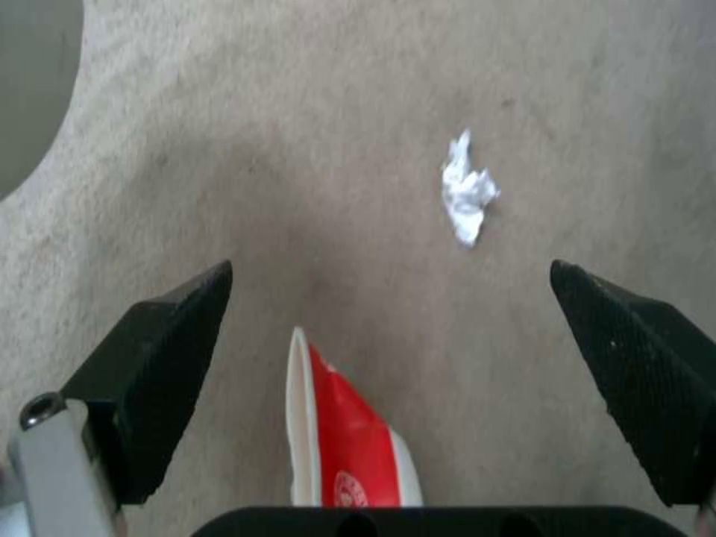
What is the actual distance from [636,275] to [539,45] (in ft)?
0.680

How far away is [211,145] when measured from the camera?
0.371 m

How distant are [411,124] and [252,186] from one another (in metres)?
0.164

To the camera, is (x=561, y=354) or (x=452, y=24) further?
(x=452, y=24)

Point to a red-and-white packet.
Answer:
(347,440)

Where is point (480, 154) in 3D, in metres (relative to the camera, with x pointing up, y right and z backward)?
(0.084, 0.117, -0.353)

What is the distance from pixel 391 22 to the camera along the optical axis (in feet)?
1.352

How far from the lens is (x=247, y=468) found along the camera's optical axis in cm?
28.0

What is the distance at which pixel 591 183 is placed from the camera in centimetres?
33.7

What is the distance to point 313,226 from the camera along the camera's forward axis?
338 mm

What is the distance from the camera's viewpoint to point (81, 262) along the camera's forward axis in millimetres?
339

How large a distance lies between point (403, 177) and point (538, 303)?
5.75 inches

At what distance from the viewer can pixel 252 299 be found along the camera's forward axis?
1.053ft

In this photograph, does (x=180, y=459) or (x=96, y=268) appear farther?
(x=96, y=268)

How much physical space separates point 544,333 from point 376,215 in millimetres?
160

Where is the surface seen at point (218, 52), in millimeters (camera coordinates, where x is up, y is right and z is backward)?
(184, -160, -411)

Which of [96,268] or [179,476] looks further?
[96,268]

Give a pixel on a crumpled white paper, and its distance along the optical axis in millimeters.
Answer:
(467, 191), 334 millimeters

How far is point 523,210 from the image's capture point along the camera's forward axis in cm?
33.1
